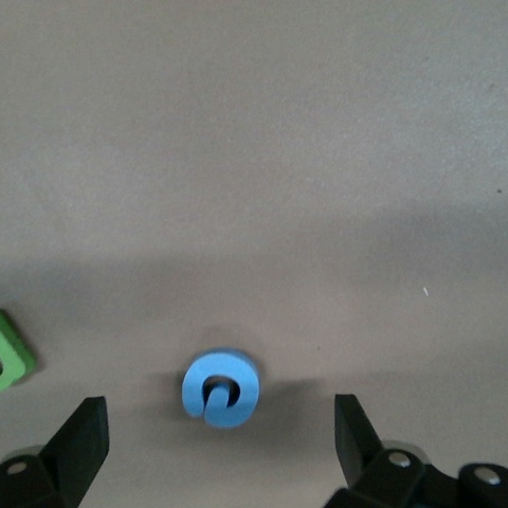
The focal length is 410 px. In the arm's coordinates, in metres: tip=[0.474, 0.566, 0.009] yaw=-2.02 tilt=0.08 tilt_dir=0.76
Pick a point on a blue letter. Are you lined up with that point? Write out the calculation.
Blue letter: at (219, 389)
Going straight down, the gripper lands at: (221, 402)
Gap right in the picture: about 0.000 m
Gap up in the picture: about 0.005 m
Picture right, in the arm's axes = (cos(yaw), sin(yaw)) = (cos(-2.02), sin(-2.02)) = (-0.434, -0.901)
Picture up, in the arm's axes = (-sin(yaw), cos(yaw)) = (0.901, -0.434)
Move = gap right * picture right + gap up * picture up = 0.000 * (-0.434, -0.901) + 0.005 * (0.901, -0.434) = (0.005, -0.002) m
Goal = tip + move = (0.474, 0.566) + (0.005, -0.002) = (0.479, 0.564) m
Length of the move = sqrt(0.005^2 + (-0.002)^2) = 0.005 m
Lined up (within 0.02 m)? 0.005 < 0.02, so yes
